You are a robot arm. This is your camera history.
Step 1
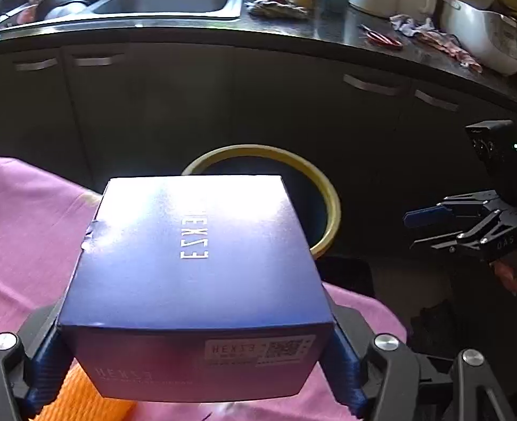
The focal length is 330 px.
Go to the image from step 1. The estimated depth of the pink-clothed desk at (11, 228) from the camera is 0.295 m.
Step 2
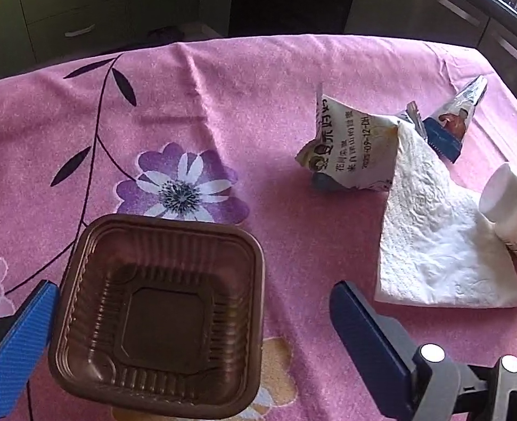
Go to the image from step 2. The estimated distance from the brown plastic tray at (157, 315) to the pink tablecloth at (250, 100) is 0.135 m.
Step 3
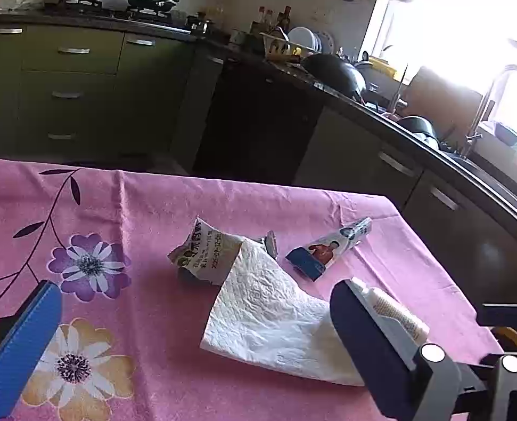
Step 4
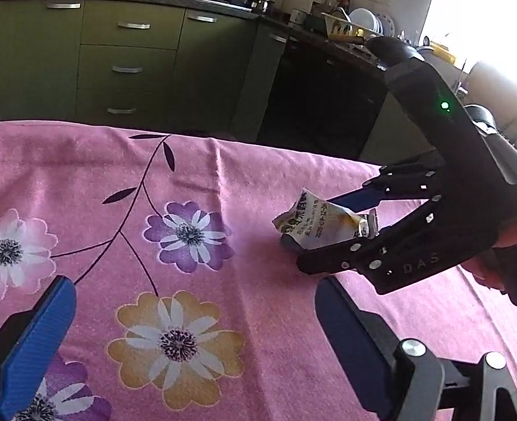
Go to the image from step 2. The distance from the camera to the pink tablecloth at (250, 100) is 0.193 m.
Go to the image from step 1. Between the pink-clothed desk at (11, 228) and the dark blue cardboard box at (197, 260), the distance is 0.327 m.
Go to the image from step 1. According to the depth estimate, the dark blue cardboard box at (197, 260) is 0.096 m from the camera.
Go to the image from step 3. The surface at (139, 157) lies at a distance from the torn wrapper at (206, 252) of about 1.620 m.
